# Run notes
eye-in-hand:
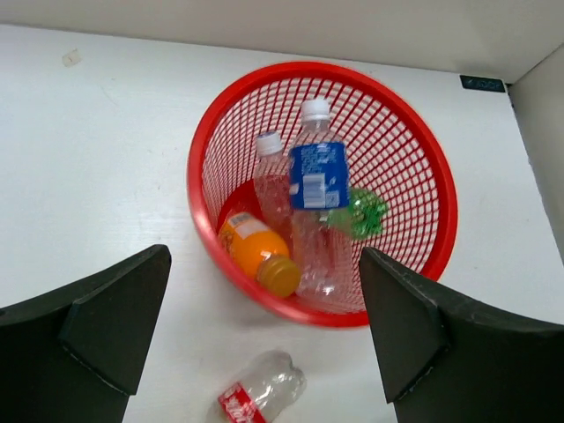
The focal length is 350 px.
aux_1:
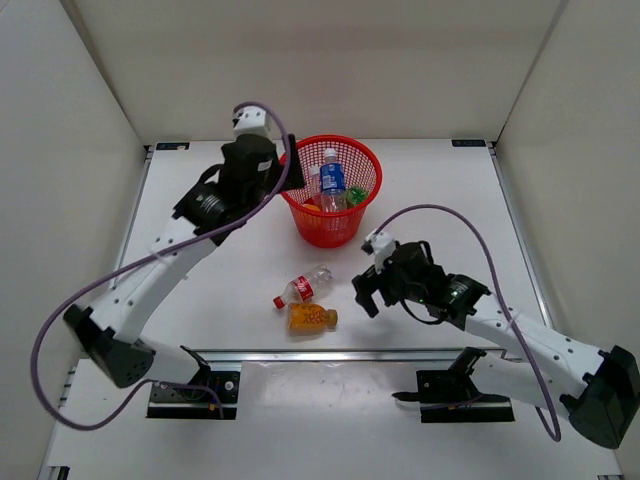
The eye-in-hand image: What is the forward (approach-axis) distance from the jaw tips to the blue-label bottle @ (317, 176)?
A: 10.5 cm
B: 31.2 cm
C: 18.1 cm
C: 18.1 cm

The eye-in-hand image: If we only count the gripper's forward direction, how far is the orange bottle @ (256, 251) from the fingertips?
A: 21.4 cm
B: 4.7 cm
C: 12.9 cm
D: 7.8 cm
C: 12.9 cm

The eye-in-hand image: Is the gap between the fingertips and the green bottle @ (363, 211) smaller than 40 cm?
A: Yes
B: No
A: Yes

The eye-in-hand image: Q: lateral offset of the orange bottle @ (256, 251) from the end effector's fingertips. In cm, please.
left by 1.7 cm

